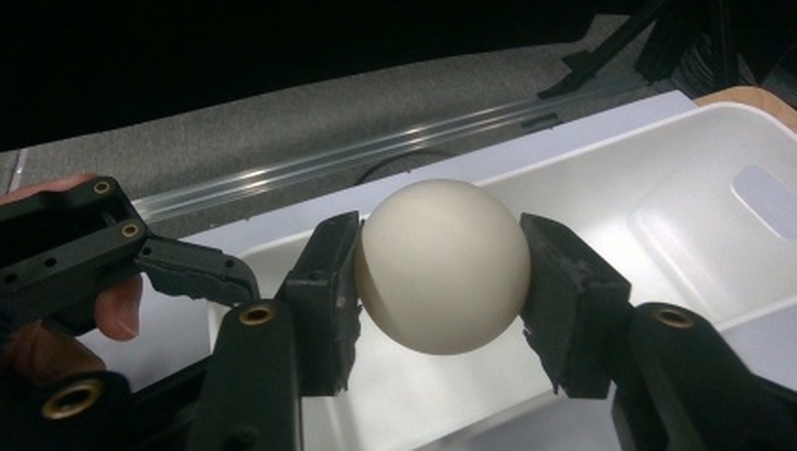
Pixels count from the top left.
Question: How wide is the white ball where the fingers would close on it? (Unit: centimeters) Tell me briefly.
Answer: My estimate is 3.8 cm.

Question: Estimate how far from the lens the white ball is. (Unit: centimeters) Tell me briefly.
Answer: Somewhere near 8.6 cm.

